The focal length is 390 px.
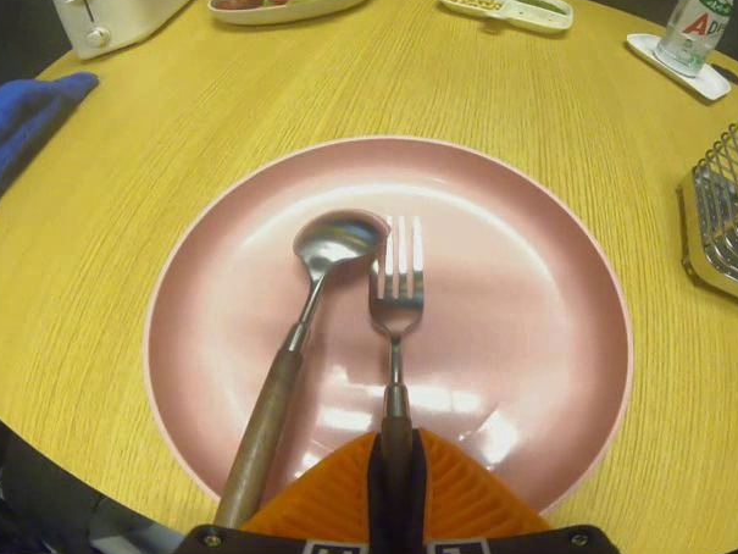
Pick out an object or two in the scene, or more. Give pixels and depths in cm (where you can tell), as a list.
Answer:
- spoon [314, 295]: 15.8 cm
- small divided tray [505, 4]: 32.4 cm
- white coaster [705, 82]: 29.3 cm
- fork [397, 295]: 16.6 cm
- folded blue cloth [0, 140]
- pink plate [515, 228]: 18.1 cm

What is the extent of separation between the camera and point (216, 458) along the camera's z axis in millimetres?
125

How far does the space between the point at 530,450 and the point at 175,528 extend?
16.0 centimetres

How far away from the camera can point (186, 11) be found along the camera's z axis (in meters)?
0.36

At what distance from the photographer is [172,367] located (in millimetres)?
141

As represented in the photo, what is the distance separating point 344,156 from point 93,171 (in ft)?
0.64

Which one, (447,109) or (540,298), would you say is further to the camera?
(447,109)

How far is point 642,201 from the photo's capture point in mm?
203

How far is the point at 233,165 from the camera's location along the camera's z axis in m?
0.22

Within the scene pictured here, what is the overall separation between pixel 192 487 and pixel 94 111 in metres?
0.35

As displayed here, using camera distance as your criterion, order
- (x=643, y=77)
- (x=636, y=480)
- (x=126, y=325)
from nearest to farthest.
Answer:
(x=636, y=480), (x=126, y=325), (x=643, y=77)

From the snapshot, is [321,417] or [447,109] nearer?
[321,417]

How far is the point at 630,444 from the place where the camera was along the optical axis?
0.14 meters

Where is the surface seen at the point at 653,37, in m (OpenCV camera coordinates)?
(0.387, -0.389, 0.330)

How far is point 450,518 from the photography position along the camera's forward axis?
3.18 inches

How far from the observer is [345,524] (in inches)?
3.16

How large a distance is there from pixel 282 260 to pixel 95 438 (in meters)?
0.14

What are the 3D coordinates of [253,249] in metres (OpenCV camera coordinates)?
(-0.054, -0.014, 0.178)
